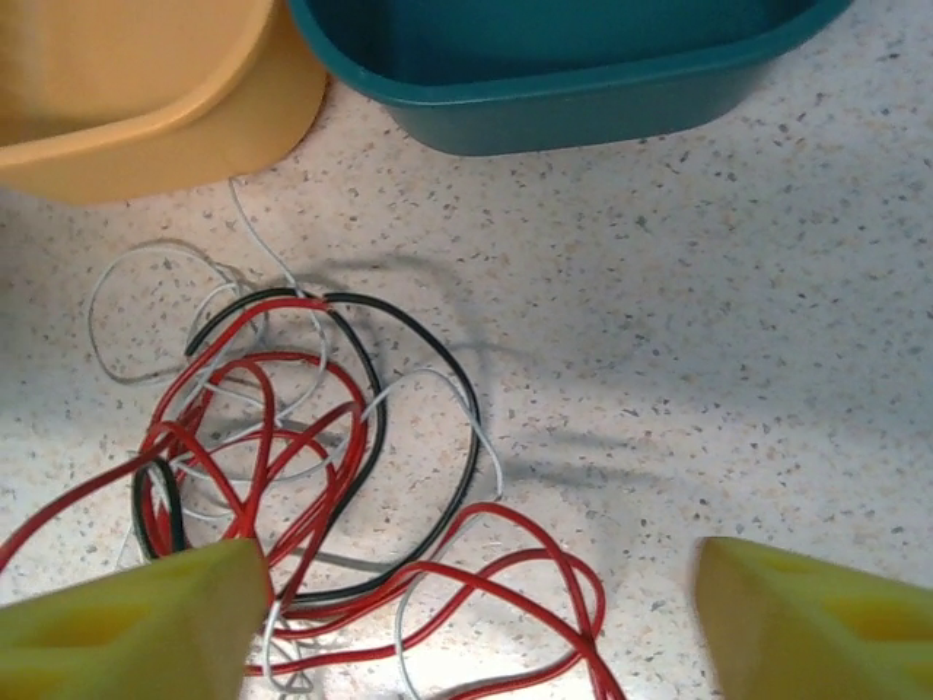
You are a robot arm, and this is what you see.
Operator: alignment move for the yellow bin at (131,98)?
Robot: left by 5.7 in, then up by 2.5 in
Operator: alignment move for the teal bin at (572,80)?
Robot: right by 1.0 in, then up by 2.8 in
Operator: How far forward is the teal bin at (572,80), measured from the fingertips along where the gripper points?
Robot: 3.7 in
Operator: Is the gripper going to be short of the yellow bin at (131,98) even after moving 5 in in the direction it points? Yes or no?
Robot: yes
